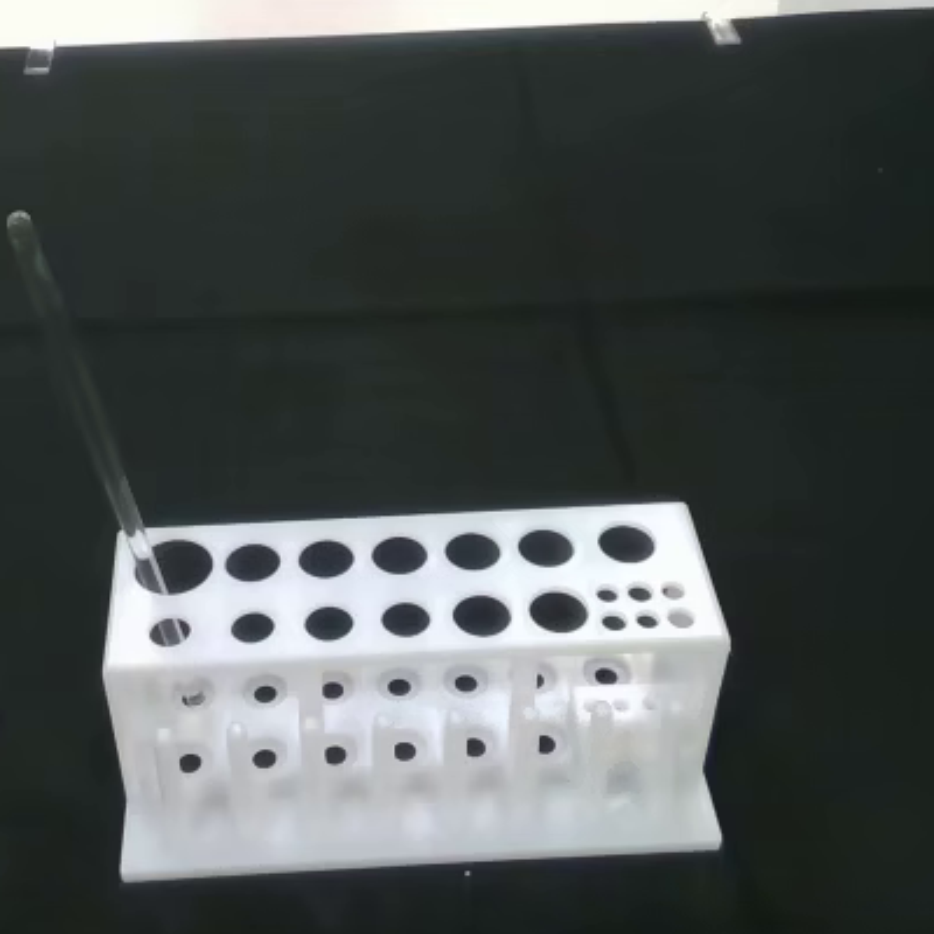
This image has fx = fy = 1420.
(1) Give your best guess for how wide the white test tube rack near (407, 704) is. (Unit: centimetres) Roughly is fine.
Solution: Approximately 13 cm.
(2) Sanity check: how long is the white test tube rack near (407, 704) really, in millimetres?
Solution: Approximately 228 mm.
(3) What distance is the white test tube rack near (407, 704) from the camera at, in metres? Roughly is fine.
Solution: Approximately 0.54 m.
